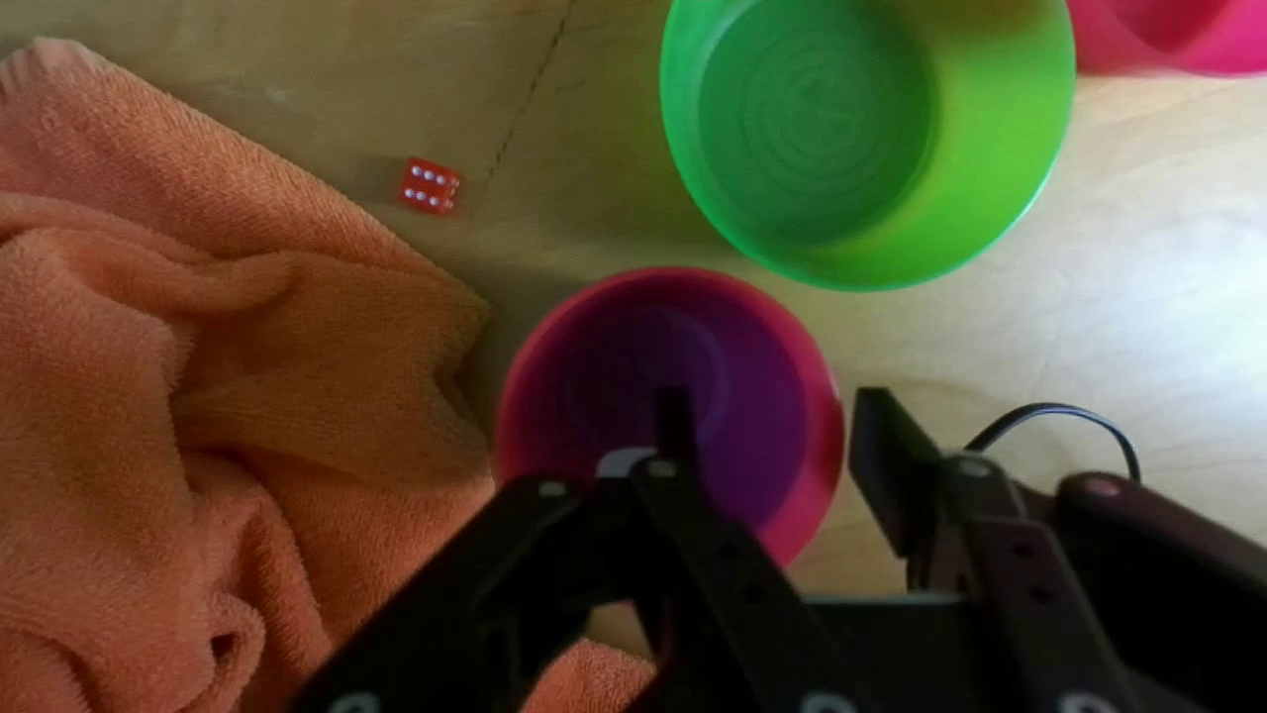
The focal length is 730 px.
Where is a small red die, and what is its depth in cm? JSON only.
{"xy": [429, 186], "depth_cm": 23.2}
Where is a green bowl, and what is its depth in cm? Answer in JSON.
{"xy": [868, 112], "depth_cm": 25.0}
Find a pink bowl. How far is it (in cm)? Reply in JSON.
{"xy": [670, 325], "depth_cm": 19.0}
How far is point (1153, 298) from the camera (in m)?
0.268
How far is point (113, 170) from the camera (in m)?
0.227
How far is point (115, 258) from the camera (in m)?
0.199
